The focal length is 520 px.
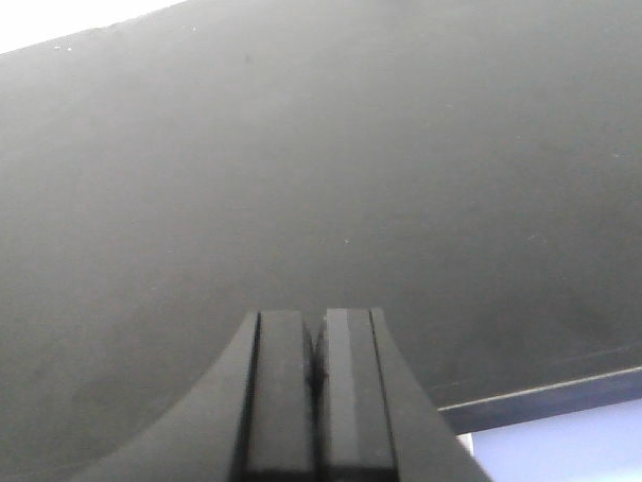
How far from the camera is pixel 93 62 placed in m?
0.672

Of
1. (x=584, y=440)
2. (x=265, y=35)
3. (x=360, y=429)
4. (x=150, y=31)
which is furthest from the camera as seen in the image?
(x=150, y=31)

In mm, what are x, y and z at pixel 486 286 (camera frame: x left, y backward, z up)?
(-83, -266, -22)

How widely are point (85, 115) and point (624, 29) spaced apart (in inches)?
20.23

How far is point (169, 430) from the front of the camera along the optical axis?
0.075 meters

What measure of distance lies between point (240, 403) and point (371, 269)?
215 mm

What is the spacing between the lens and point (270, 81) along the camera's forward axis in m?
0.505

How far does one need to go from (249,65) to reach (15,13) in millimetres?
462

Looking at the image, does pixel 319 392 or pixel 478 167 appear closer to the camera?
pixel 319 392

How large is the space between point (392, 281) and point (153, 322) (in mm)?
137

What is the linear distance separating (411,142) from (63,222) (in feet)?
0.889

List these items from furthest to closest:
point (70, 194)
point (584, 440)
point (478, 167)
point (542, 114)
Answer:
1. point (70, 194)
2. point (542, 114)
3. point (478, 167)
4. point (584, 440)

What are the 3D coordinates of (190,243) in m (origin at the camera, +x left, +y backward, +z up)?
(0.086, -0.346, -0.002)

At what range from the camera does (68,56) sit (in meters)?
0.710

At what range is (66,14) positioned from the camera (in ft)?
2.538

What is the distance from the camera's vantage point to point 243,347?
99 millimetres

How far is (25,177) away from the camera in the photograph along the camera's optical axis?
0.478 meters

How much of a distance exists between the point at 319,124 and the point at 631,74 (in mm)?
228

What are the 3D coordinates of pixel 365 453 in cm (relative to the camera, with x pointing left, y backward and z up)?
(-0.6, -7.5, -3.0)

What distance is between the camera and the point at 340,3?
61.8 cm

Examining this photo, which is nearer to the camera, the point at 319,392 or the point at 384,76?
the point at 319,392

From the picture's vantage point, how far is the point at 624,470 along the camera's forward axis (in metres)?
0.204

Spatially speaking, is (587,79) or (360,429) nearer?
(360,429)
